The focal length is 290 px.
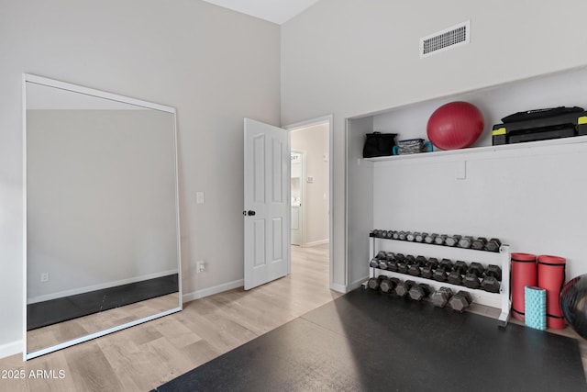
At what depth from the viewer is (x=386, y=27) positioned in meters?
3.16

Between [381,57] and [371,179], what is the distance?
1.50 m

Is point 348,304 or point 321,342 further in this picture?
point 348,304

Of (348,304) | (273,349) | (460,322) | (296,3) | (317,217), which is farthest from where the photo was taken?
(317,217)

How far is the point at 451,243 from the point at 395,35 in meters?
2.27

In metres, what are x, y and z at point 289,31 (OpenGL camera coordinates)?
(-0.06, 2.39, -4.25)

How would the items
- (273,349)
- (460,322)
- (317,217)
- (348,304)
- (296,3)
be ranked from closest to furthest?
(273,349) → (460,322) → (348,304) → (296,3) → (317,217)

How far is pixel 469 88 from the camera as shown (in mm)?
2617

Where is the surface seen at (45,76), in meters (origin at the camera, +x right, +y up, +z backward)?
(-2.11, 1.01, -2.48)

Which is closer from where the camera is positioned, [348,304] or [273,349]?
[273,349]

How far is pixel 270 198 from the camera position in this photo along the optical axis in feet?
13.1

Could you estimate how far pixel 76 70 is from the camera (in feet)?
8.68

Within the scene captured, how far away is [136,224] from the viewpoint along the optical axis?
2996mm

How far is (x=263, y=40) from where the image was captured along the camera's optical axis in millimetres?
4164

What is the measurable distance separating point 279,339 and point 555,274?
246 cm

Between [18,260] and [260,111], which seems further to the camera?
[260,111]

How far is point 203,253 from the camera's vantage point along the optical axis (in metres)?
3.52

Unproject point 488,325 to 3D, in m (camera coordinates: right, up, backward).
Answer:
(1.75, -1.16, -2.62)

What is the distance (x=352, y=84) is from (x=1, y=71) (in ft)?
10.6

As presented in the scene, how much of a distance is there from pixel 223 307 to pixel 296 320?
2.96ft

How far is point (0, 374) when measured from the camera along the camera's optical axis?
81.1 inches

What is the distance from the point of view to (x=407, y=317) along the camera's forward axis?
2.83 meters

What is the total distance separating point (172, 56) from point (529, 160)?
3853 millimetres
